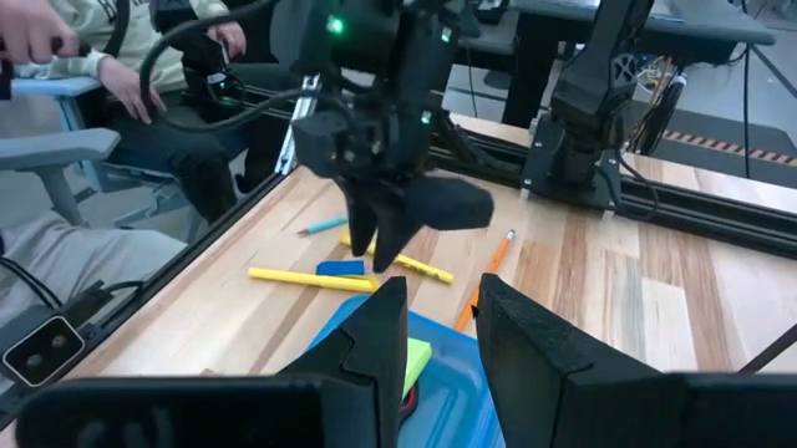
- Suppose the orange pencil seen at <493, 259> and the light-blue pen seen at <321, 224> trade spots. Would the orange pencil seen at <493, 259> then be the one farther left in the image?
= yes
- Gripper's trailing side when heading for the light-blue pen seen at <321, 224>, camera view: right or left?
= right
